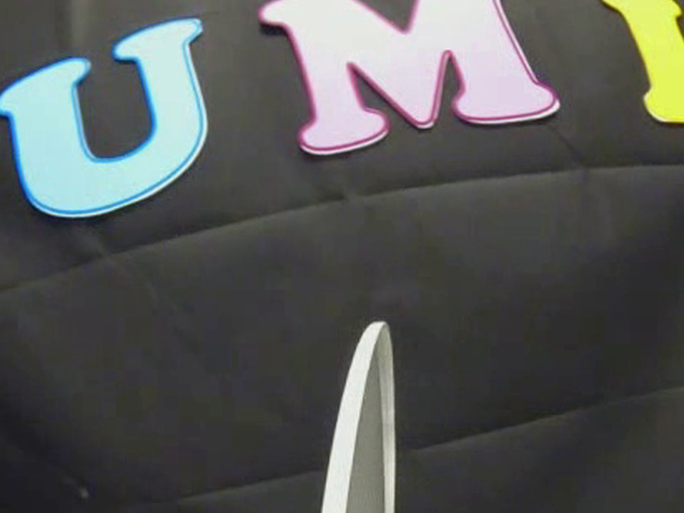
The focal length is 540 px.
Seen from the camera, the spot at (446,19) lies at a depth of 29.3 inches.
Straight-line distance, the black cloth wall seen at (571,333) to the spot at (247,207): 19.2 inches.
The Euclidean distance from the spot at (82,257) to the spot at (446,19) measures 25.8 inches.
In camera coordinates, the spot at (673,232) has a depth of 28.5 inches.
